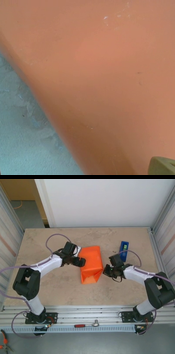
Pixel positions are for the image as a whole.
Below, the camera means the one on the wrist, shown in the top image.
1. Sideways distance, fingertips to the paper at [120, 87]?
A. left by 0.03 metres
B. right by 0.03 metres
B. right by 0.03 metres
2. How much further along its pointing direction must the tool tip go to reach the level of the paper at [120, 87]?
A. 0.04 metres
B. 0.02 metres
A. 0.04 metres
